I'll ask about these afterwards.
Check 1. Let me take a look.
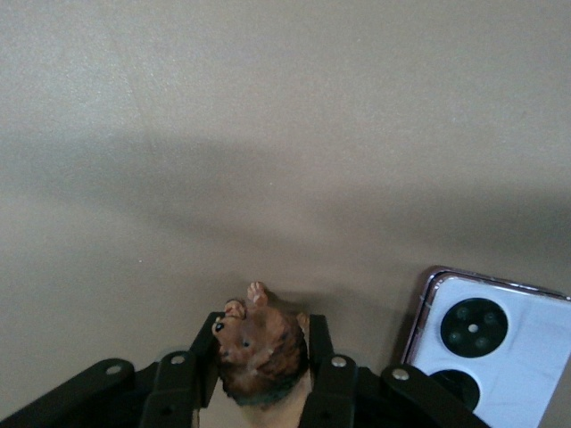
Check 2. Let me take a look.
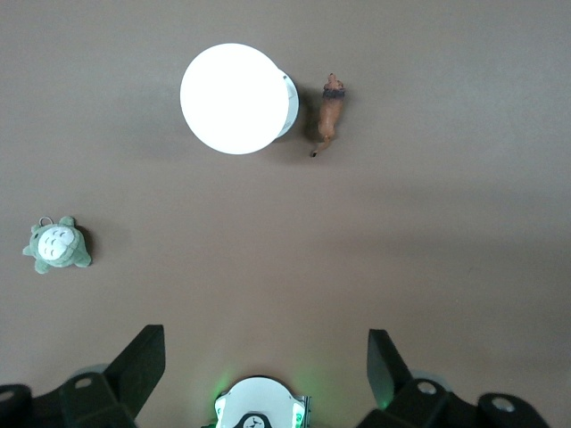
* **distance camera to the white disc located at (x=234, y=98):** 36.5 cm.
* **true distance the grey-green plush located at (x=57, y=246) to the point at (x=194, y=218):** 23.7 cm.
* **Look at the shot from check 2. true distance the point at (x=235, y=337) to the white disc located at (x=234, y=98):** 49.8 cm.
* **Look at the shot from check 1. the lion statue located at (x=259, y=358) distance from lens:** 11.8 cm.
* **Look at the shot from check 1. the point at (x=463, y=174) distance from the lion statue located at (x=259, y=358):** 12.4 cm.
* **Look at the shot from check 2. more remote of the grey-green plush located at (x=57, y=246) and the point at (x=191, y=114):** The grey-green plush located at (x=57, y=246).
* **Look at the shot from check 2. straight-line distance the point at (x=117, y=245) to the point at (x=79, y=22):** 38.4 cm.
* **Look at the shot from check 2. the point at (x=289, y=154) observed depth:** 60.4 cm.
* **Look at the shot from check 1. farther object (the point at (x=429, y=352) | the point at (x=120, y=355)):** The point at (x=120, y=355).
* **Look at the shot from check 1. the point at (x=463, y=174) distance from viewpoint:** 16.3 cm.
